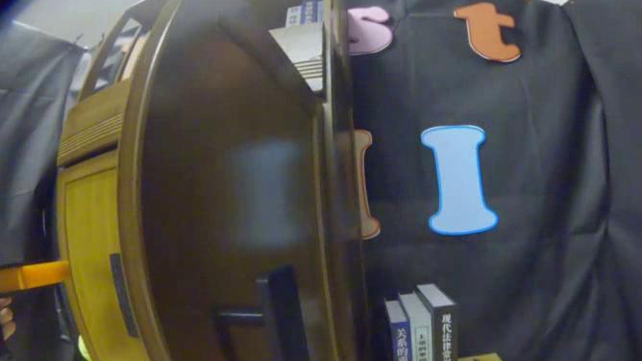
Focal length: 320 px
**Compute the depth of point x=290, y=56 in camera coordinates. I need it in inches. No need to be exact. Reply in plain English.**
In camera coordinates, point x=290, y=56 has a depth of 16 in.

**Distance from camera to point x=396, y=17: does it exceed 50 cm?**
yes

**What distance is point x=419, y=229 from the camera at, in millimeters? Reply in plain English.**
The estimated depth of point x=419, y=229 from the camera is 686 mm.

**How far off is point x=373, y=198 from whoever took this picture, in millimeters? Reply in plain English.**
Measured from the camera, point x=373, y=198 is 732 mm away.

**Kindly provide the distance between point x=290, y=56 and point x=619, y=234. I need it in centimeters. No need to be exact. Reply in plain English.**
The vector from point x=290, y=56 to point x=619, y=234 has a length of 85 cm.

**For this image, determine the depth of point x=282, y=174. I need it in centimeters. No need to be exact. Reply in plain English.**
Point x=282, y=174 sits 26 cm from the camera.

